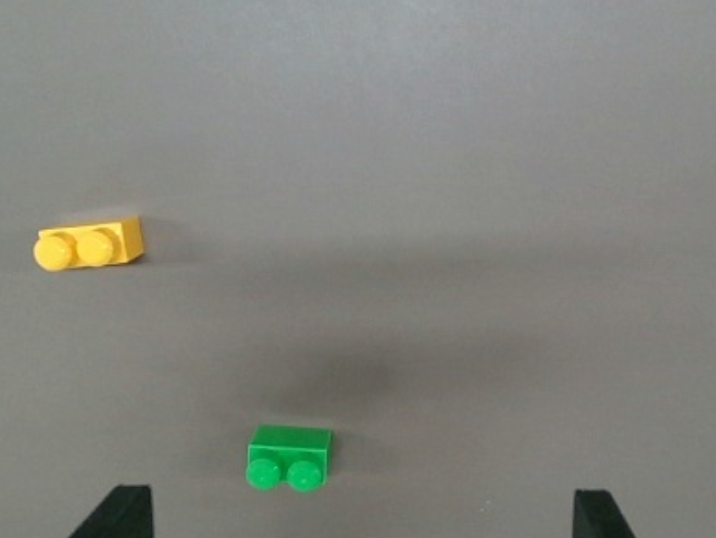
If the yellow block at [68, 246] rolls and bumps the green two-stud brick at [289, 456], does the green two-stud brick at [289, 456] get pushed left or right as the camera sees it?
right
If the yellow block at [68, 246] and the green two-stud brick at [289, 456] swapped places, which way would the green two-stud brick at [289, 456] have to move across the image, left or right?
left
